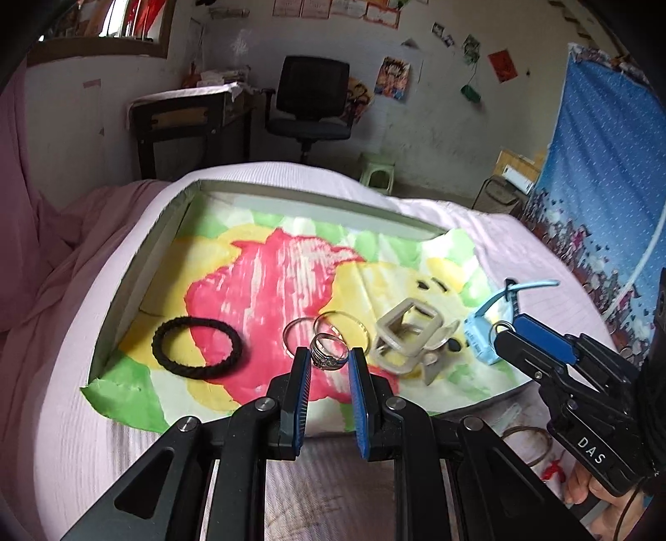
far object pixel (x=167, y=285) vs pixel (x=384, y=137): Pixel (x=384, y=137)
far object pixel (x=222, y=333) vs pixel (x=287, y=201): Pixel (x=287, y=201)
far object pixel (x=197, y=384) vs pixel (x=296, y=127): Pixel (x=296, y=127)
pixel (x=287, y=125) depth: 1275 mm
